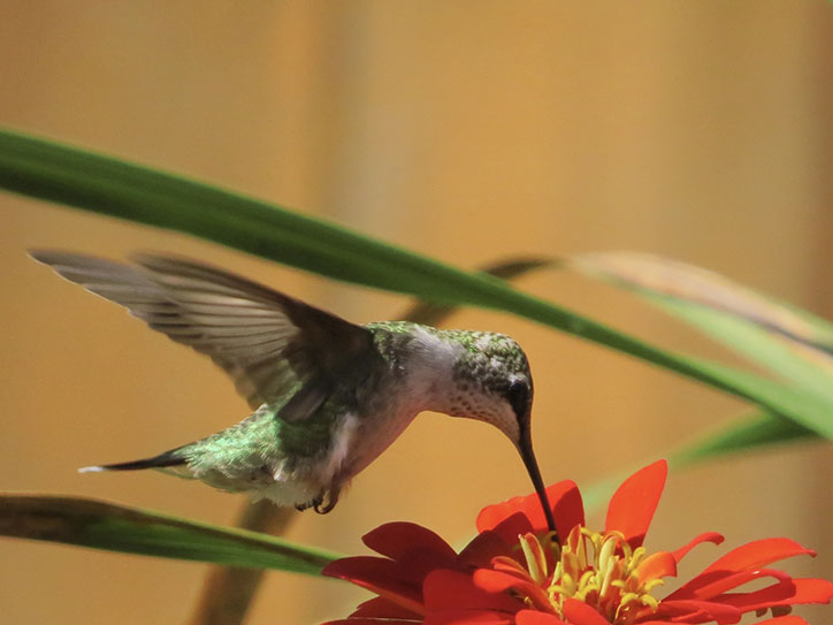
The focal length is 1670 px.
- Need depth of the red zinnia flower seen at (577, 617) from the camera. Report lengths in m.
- 0.211m
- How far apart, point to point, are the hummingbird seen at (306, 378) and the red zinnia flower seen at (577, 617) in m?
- 0.081m
